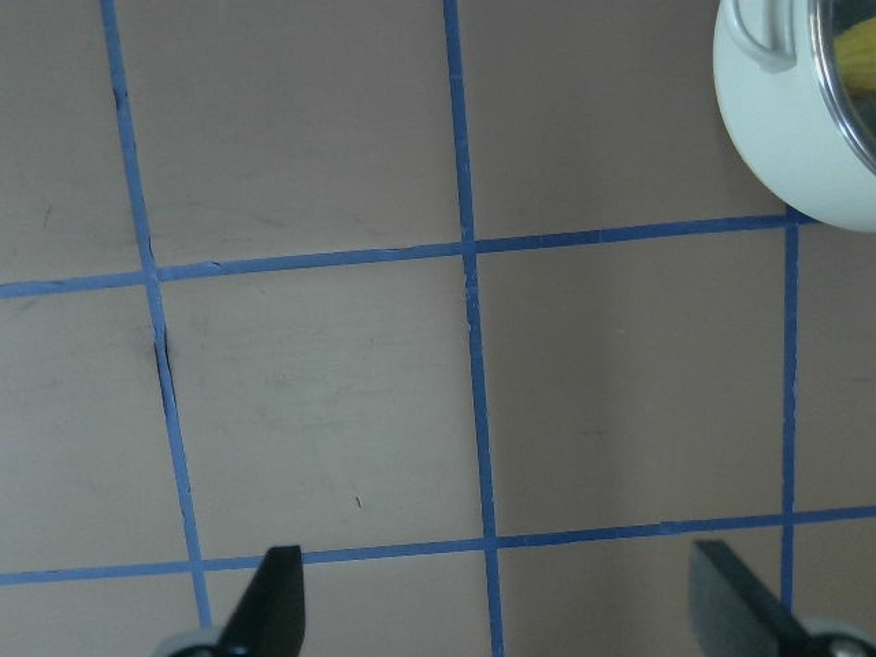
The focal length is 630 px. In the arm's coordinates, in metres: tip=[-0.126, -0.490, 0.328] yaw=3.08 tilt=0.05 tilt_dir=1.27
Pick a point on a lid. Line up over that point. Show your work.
Lid: pixel (843, 34)
Going straight down, the gripper lands at: (463, 339)
Offset right in the image ≈ 0.235 m
Offset up in the image ≈ 0.199 m
Image right, in the arm's axes = (cos(yaw), sin(yaw)) = (cos(3.08), sin(3.08)) = (-0.998, 0.062)
Image up, in the arm's axes = (-sin(yaw), cos(yaw)) = (-0.062, -0.998)
Move = offset right · image right + offset up · image up = 0.235 · (-0.998, 0.062) + 0.199 · (-0.062, -0.998) = (-0.247, -0.184) m
New position = tip + move = (-0.126, -0.490) + (-0.247, -0.184) = (-0.373, -0.674) m
Distance to move = √((-0.247)² + (-0.184)²) = 0.308 m
Lined up already (within 0.02 m)? 0.308 ≥ 0.02, so no
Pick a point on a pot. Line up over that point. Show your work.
Pot: pixel (801, 126)
Going straight down, the gripper lands at: (463, 339)
Offset right in the image ≈ 0.190 m
Offset up in the image ≈ 0.138 m
Image right, in the arm's axes = (cos(yaw), sin(yaw)) = (cos(3.08), sin(3.08)) = (-0.998, 0.062)
Image up, in the arm's axes = (-sin(yaw), cos(yaw)) = (-0.062, -0.998)
Move = offset right · image right + offset up · image up = 0.190 · (-0.998, 0.062) + 0.138 · (-0.062, -0.998) = (-0.198, -0.126) m
New position = tip + move = (-0.126, -0.490) + (-0.198, -0.126) = (-0.324, -0.616) m
Distance to move = √((-0.198)² + (-0.126)²) = 0.235 m
Lined up already (within 0.02 m)? 0.235 ≥ 0.02, so no
